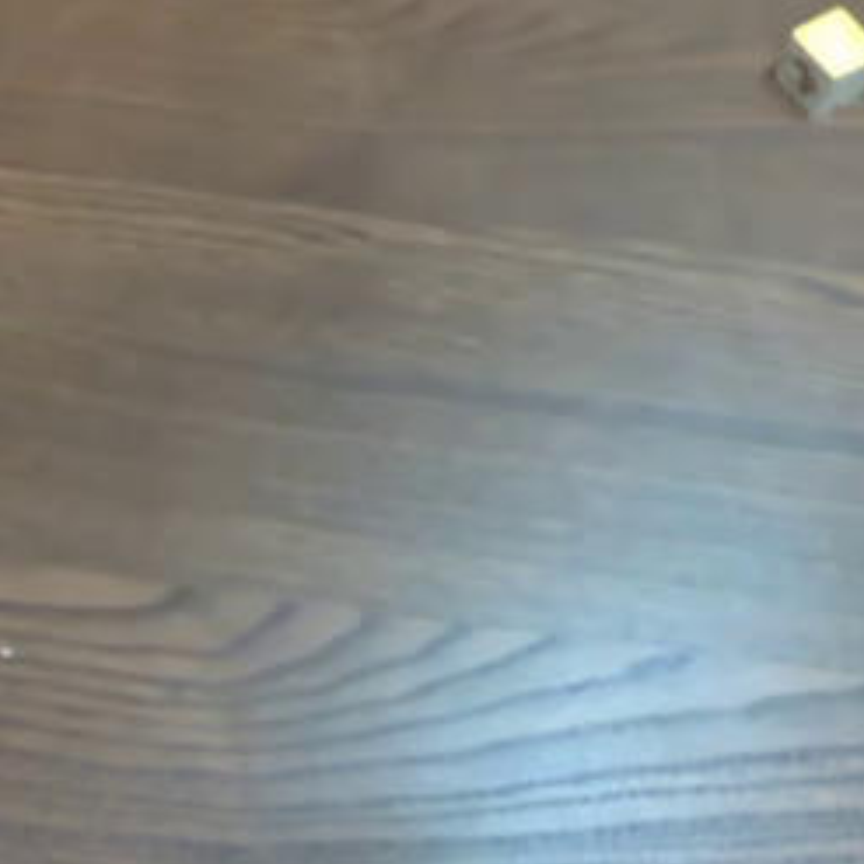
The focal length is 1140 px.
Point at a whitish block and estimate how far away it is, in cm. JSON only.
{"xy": [834, 54], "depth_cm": 49.3}
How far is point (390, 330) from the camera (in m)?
0.454
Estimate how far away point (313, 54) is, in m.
0.515
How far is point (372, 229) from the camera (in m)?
0.475
